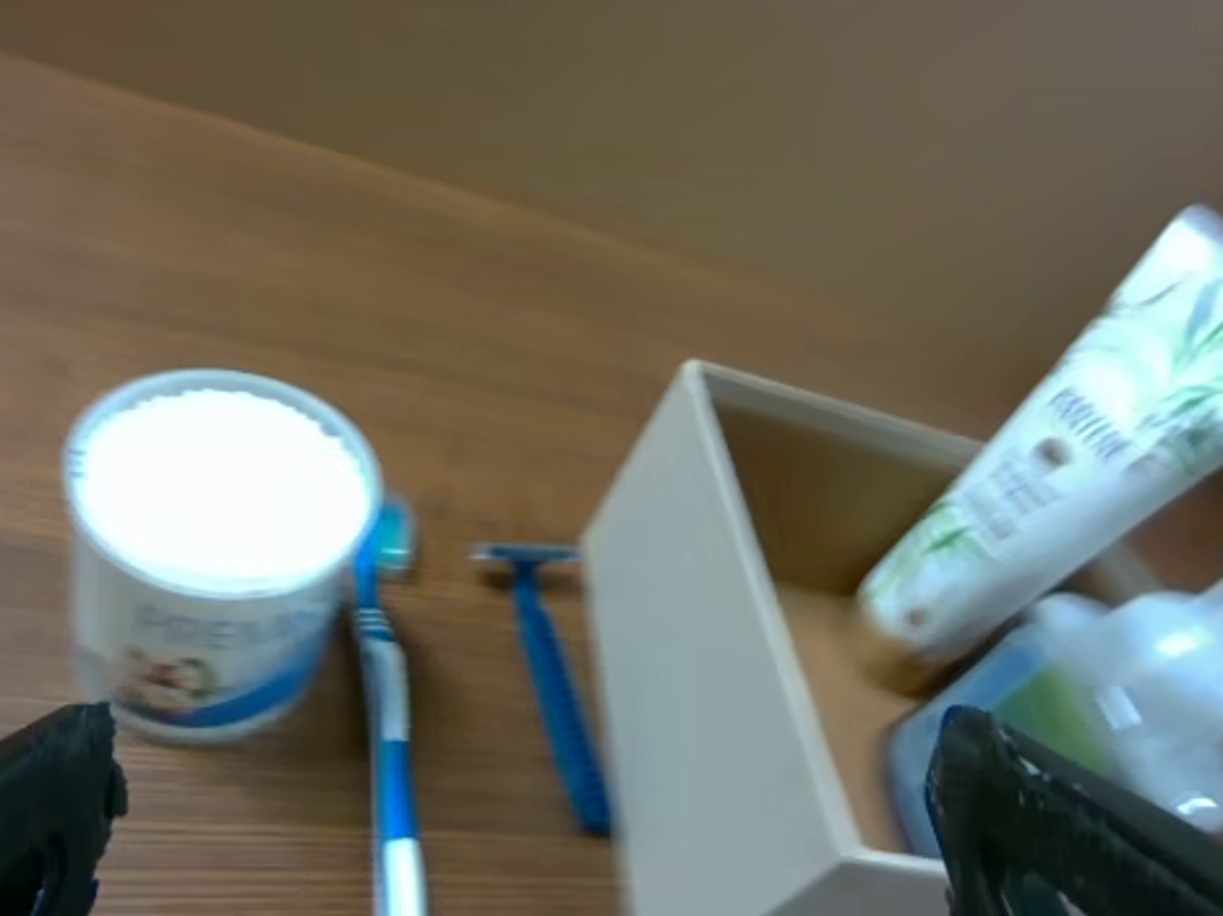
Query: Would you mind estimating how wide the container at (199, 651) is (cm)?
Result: 6.8
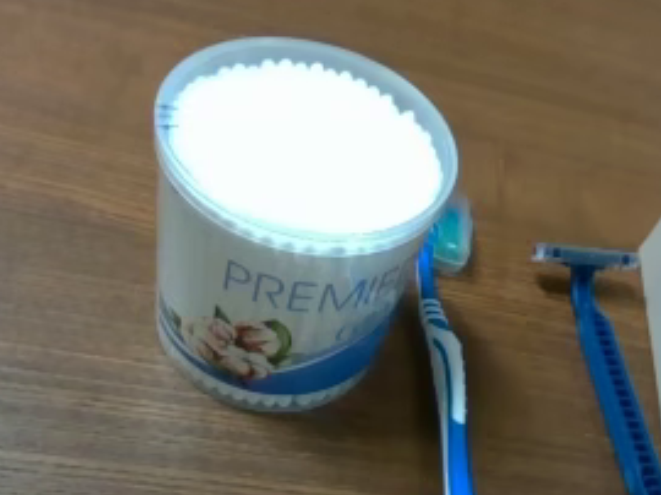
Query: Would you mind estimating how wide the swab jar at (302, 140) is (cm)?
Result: 7.1
